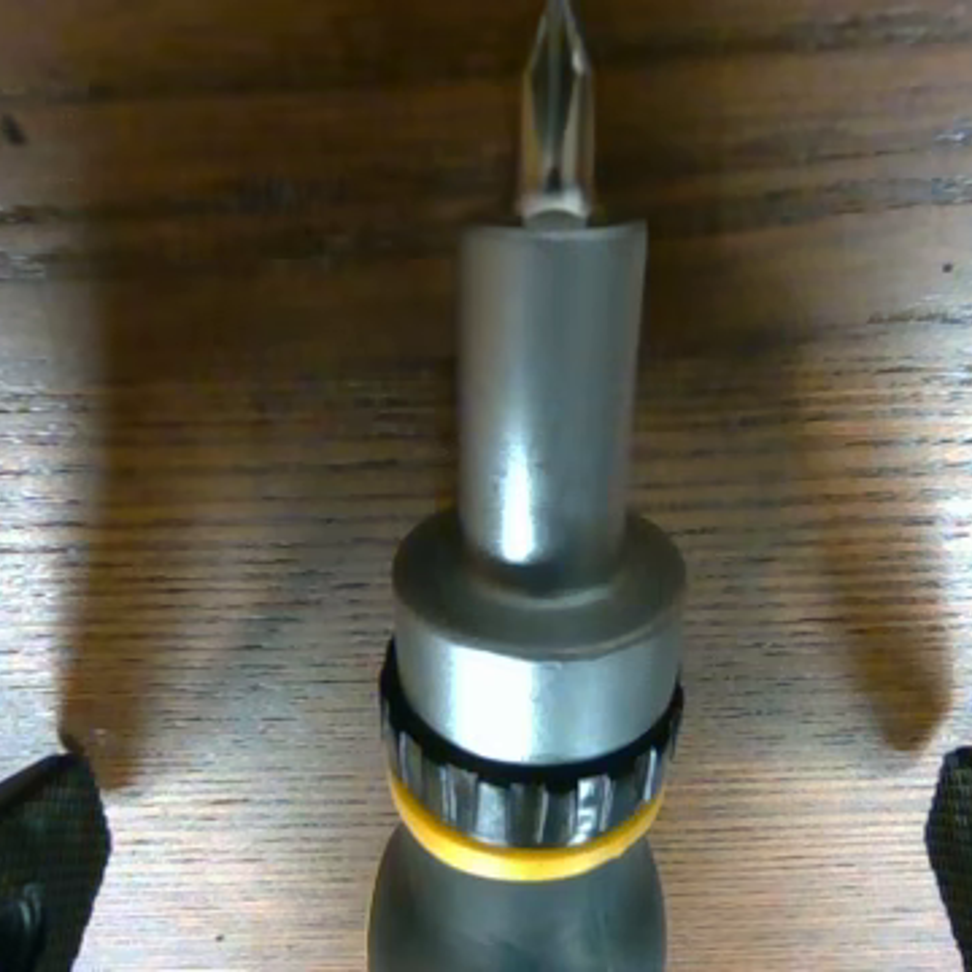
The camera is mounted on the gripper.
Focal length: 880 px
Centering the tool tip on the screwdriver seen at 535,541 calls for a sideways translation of 2 millimetres to the right.
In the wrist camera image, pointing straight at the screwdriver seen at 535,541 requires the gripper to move up.
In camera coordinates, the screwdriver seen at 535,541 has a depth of 60 millimetres.
